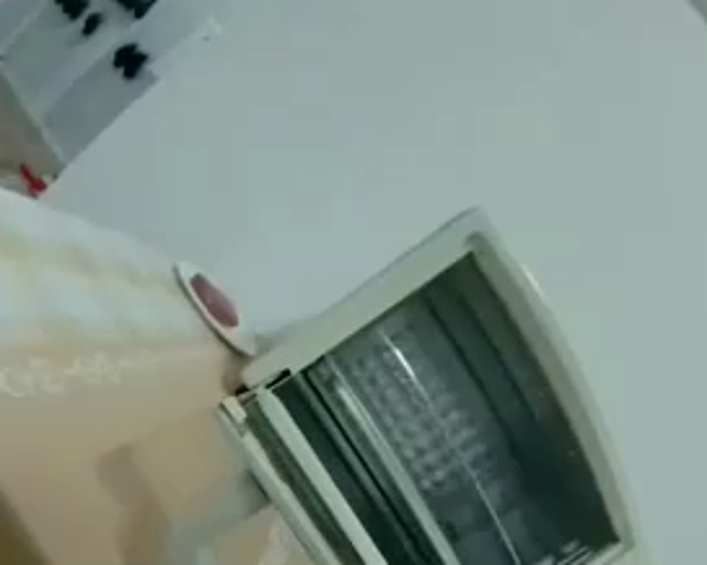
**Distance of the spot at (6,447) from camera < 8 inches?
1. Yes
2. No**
1

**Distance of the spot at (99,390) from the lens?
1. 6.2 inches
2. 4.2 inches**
1

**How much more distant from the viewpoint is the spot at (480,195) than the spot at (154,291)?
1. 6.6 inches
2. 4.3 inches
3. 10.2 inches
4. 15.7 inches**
4

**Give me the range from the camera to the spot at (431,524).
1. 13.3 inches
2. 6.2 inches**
1

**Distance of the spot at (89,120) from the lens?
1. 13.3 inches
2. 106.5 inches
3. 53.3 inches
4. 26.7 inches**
2

